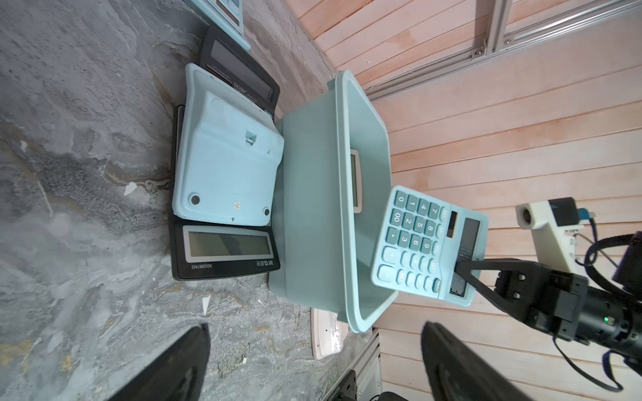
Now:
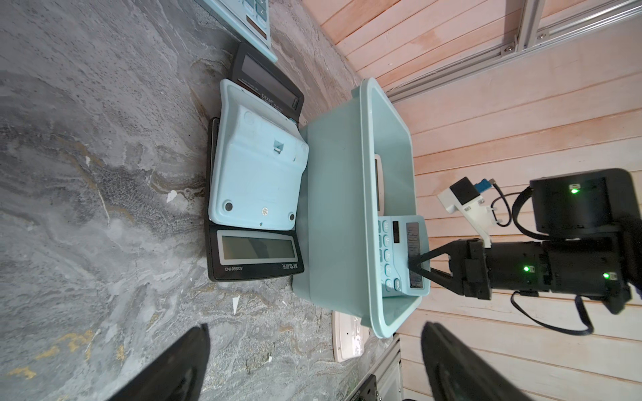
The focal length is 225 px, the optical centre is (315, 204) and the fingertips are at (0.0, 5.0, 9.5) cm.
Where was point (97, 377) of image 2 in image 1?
[37, 392]
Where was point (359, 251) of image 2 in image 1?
[336, 248]
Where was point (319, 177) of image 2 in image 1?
[295, 172]
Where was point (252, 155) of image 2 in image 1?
[222, 146]
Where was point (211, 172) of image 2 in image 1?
[175, 163]
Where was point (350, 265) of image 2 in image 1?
[327, 261]
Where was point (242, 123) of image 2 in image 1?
[209, 110]
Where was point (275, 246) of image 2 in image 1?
[249, 243]
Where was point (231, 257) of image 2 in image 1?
[199, 254]
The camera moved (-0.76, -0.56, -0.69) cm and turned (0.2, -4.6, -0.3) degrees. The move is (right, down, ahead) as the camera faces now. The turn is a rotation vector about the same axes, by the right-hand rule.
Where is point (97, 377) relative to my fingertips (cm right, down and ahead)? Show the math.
Same point in image 1: (37, 392)
Lens distortion: small
With the camera's turn undone = (37, 392) rotated by (-0.2, 4.6, 0.3) degrees = (77, 375)
Parallax in x = 77 - 97 = -20 px
Pixels from centre = 77 - 315 = -238 px
Depth = (focal length * move right - pixels from centre * move ahead) / parallax = (225 * (-0.76) - (-238) * (-0.69)) / (-20) = (-171 - 164.22) / (-20) = -335.22 / (-20) = 16.8 cm
Right of the camera: about -16.3 cm
Down from the camera: about 12.1 cm
From the fingertips = (right, down, depth) - fingertips = (-16.3, 12.1, 16.8) - (0.0, 5.0, 9.5) = (-16.3, 7.1, 7.3) cm
Between the fingers? no
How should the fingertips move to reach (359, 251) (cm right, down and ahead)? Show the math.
Same point in image 1: (336, 248)
Lens distortion: small
With the camera's turn undone = (336, 248) rotated by (-0.2, 4.6, 0.3) degrees = (354, 249)
Parallax in x = 354 - 359 = -5 px, too small to triangulate
Estimated depth: about 24.9 cm
Right of the camera: about 4.9 cm
Down from the camera: about 4.8 cm
From the fingertips = (right, down, depth) - fingertips = (4.9, 4.8, 24.9) - (0.0, 5.0, 9.5) = (4.9, -0.2, 15.4) cm
Between the fingers? no
